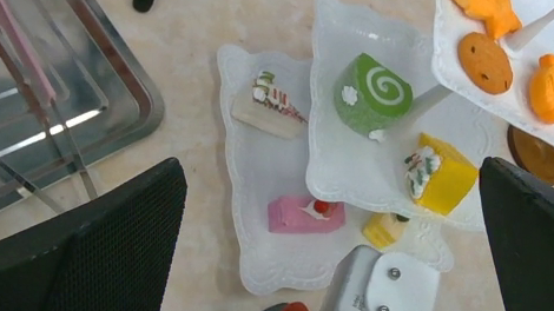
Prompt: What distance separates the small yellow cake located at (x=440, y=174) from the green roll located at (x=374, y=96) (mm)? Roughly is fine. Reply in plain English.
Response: I'd say 77 millimetres.

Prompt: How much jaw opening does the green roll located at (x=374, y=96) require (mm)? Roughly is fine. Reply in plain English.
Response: It measures about 55 millimetres.

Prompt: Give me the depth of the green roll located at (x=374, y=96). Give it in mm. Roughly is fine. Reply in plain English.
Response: Estimated at 392 millimetres.

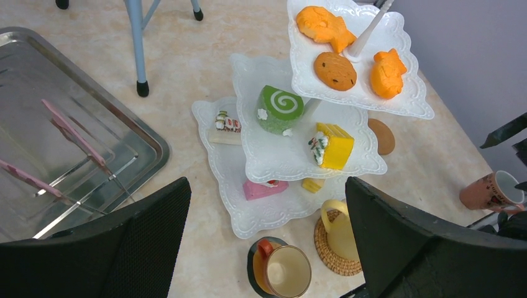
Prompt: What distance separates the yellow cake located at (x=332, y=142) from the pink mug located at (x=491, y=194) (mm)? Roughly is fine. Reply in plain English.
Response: I'd say 430 millimetres.

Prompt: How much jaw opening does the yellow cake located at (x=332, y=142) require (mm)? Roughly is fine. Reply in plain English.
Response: It measures about 50 millimetres.

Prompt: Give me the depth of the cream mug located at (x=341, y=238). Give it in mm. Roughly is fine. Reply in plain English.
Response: Estimated at 391 millimetres.

